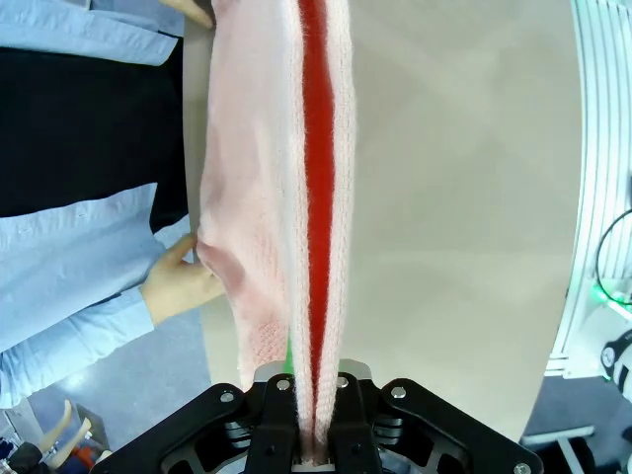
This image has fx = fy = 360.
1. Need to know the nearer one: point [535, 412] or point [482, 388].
point [482, 388]
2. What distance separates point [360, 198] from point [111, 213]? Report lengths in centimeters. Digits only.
33.7
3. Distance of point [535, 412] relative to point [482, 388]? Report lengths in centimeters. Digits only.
148.1
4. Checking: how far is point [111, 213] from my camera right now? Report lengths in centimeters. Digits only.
41.9
